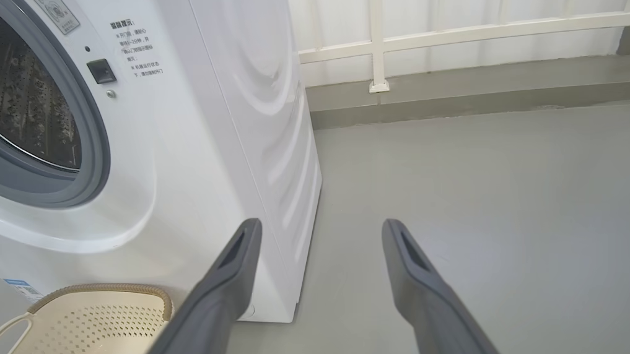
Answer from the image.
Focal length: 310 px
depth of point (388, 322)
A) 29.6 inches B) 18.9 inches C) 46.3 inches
B
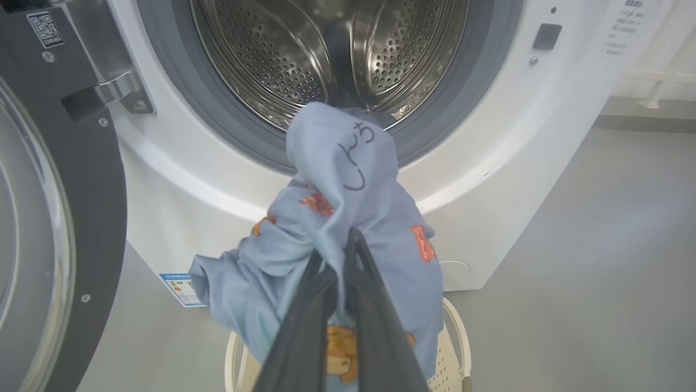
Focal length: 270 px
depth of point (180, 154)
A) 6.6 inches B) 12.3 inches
B
